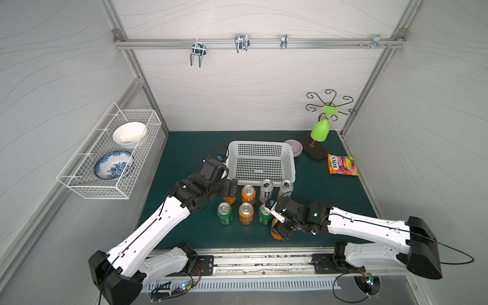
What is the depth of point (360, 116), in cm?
113.4
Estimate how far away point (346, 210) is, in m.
0.535
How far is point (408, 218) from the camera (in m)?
0.454
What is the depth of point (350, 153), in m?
1.206
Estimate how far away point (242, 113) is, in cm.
115.2
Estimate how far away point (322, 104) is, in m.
0.936
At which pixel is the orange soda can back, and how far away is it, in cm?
(246, 209), 78.9 cm
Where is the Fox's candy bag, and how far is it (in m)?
(337, 165), 1.046 m
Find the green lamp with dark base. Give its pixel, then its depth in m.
(317, 149), 1.140 m
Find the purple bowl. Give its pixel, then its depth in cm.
(297, 146), 112.1 cm
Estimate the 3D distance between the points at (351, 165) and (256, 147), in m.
0.554
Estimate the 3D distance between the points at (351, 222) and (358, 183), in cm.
61.8
